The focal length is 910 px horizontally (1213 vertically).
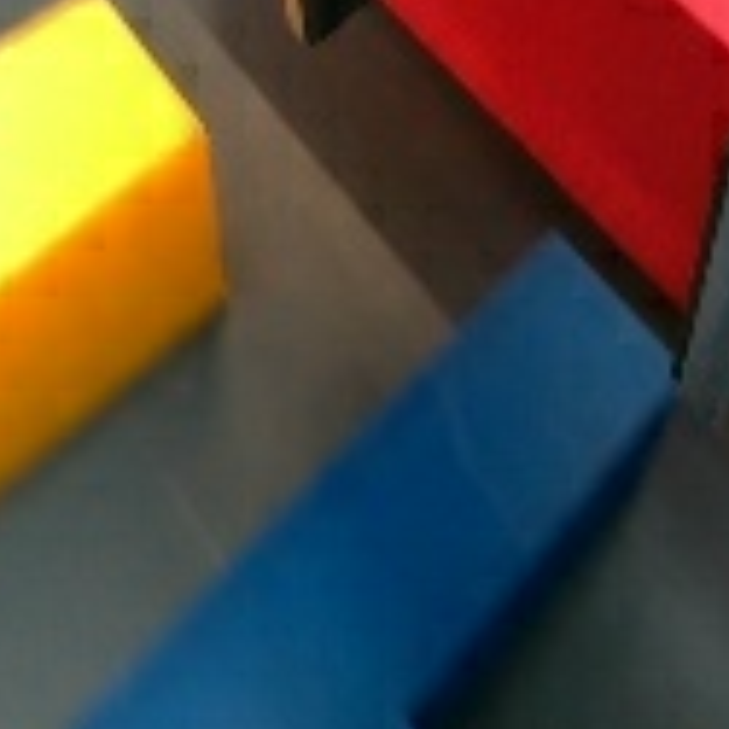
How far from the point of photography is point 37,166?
15.9 cm

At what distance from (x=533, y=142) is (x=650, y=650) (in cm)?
8.8

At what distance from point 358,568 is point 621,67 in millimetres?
89

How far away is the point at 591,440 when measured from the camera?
0.144m

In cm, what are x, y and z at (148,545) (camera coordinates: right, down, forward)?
(-3.9, 2.5, 17.1)

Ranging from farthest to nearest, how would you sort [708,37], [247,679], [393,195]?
[393,195] > [708,37] > [247,679]

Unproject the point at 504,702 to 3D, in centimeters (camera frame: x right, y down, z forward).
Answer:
(2.5, 4.4, 15.7)

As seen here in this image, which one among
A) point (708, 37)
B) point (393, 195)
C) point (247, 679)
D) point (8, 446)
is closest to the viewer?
point (247, 679)

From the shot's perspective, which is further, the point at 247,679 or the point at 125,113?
the point at 125,113

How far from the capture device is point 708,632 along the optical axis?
0.530 feet

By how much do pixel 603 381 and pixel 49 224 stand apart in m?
0.093

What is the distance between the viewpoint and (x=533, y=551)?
0.448 ft

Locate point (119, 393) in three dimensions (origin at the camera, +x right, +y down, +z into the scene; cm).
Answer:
(-4.7, 0.4, 18.4)

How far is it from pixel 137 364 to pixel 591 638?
3.76 inches

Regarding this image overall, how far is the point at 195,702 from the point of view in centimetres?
12.8

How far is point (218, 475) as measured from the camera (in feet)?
0.579

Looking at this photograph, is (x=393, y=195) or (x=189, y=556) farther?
(x=393, y=195)

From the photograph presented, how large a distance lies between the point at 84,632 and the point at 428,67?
0.408 feet

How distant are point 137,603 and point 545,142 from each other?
111 mm

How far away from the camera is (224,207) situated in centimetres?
20.4

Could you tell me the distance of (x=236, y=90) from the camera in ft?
0.718

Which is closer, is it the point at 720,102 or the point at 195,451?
the point at 720,102

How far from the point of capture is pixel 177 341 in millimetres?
189
